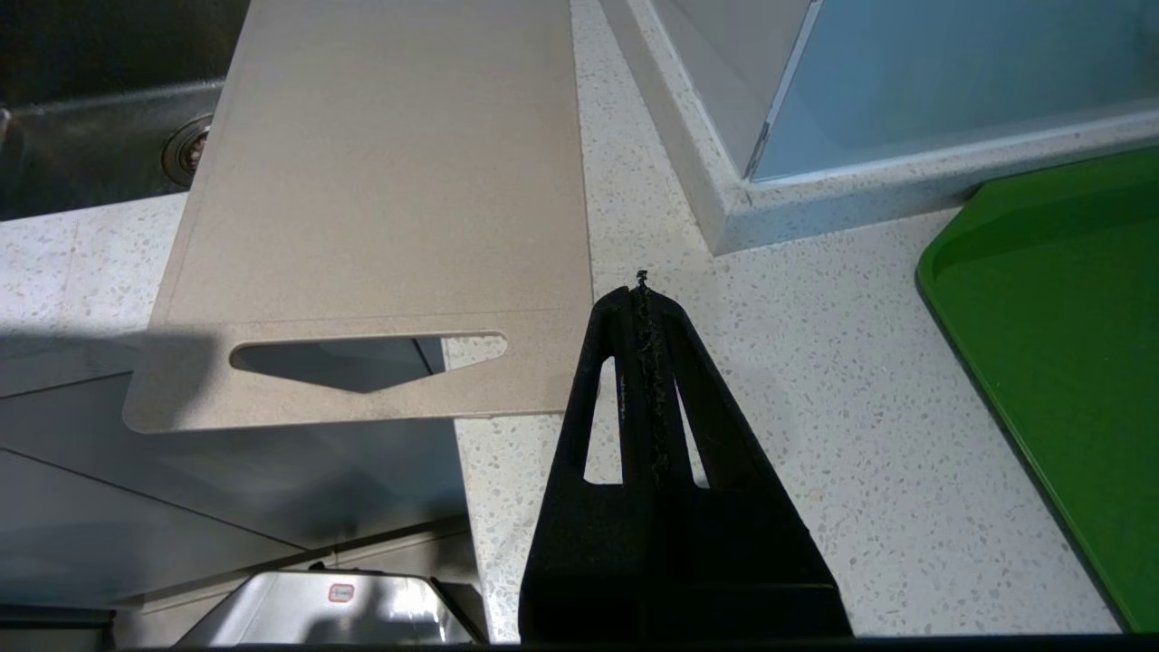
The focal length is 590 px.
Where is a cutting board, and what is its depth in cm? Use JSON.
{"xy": [390, 180], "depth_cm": 38.1}
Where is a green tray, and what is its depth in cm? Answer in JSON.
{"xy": [1068, 345], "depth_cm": 34.1}
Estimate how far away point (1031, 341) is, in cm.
34.1
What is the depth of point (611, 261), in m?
0.36
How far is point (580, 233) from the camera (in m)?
0.36
